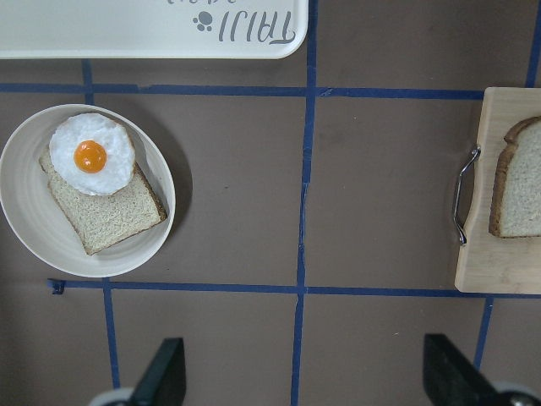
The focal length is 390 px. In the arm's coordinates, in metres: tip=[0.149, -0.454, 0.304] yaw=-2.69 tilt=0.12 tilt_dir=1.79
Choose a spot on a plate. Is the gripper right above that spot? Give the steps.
Plate: at (38, 222)
Going straight down, the gripper lands at: (289, 198)
Offset right in the image ≈ -0.298 m
Offset up in the image ≈ -0.021 m
Image right, in the arm's axes = (cos(yaw), sin(yaw)) = (cos(-2.69), sin(-2.69)) = (-0.900, -0.436)
Image up, in the arm's axes = (-sin(yaw), cos(yaw)) = (0.436, -0.900)
Move = offset right × image right + offset up × image up = -0.298 × (-0.900, -0.436) + (-0.021) × (0.436, -0.900) = (0.259, 0.149) m
New position = tip + move = (0.149, -0.454) + (0.259, 0.149) = (0.408, -0.305) m
Distance to move = √(0.259² + 0.149²) = 0.299 m
Lined up (within 0.02 m)? 0.299 ≥ 0.02, so no
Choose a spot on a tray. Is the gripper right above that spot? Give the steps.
Tray: at (90, 29)
Going straight down, the gripper lands at: (289, 198)
Offset right in the image ≈ -0.209 m
Offset up in the image ≈ 0.190 m
Image right, in the arm's axes = (cos(yaw), sin(yaw)) = (cos(-2.69), sin(-2.69)) = (-0.900, -0.436)
Image up, in the arm's axes = (-sin(yaw), cos(yaw)) = (0.436, -0.900)
Move = offset right × image right + offset up × image up = -0.209 × (-0.900, -0.436) + 0.190 × (0.436, -0.900) = (0.271, -0.080) m
New position = tip + move = (0.149, -0.454) + (0.271, -0.080) = (0.420, -0.534) m
Distance to move = √(0.271² + (-0.080)²) = 0.283 m
Lined up (within 0.02 m)? 0.283 ≥ 0.02, so no
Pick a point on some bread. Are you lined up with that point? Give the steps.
Bread: at (516, 209)
Going straight down, the gripper lands at: (289, 198)
Offset right in the image ≈ 0.252 m
Offset up in the image ≈ -0.011 m
Image right, in the arm's axes = (cos(yaw), sin(yaw)) = (cos(-2.69), sin(-2.69)) = (-0.900, -0.436)
Image up, in the arm's axes = (-sin(yaw), cos(yaw)) = (0.436, -0.900)
Move = offset right × image right + offset up × image up = 0.252 × (-0.900, -0.436) + (-0.011) × (0.436, -0.900) = (-0.232, -0.100) m
New position = tip + move = (0.149, -0.454) + (-0.232, -0.100) = (-0.083, -0.554) m
Distance to move = √((-0.232)² + (-0.100)²) = 0.253 m
Lined up (within 0.02 m)? 0.253 ≥ 0.02, so no
